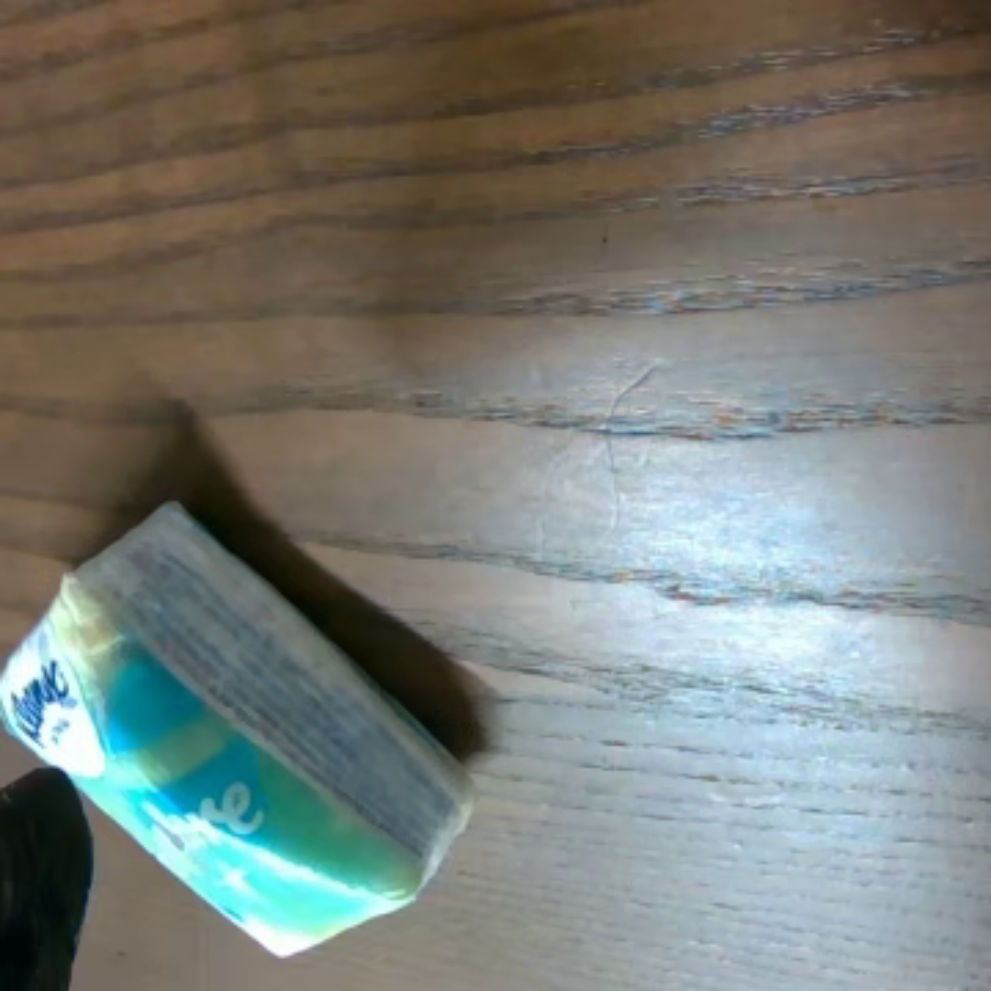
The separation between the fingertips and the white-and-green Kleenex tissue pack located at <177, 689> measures 6.5 centimetres.
